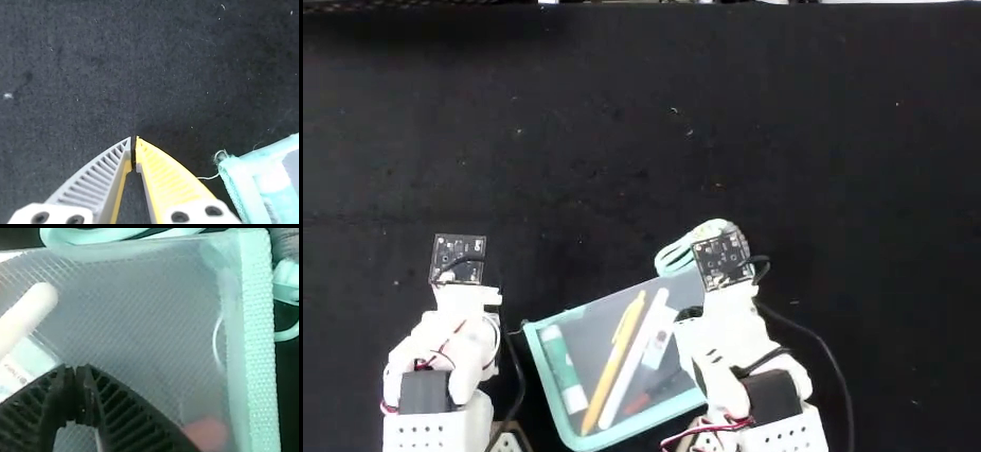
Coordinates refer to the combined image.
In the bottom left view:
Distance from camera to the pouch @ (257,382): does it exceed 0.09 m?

yep

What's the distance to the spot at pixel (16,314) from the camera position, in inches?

About 5.3 in from the camera.

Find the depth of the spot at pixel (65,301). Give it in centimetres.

Roughly 14.0 cm from the viewpoint.

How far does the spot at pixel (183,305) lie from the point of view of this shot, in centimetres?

It's roughly 14.7 cm from the lens.

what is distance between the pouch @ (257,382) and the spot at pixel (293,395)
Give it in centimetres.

Estimated: 1.9 cm.

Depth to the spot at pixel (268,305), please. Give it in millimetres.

Roughly 136 mm from the viewpoint.

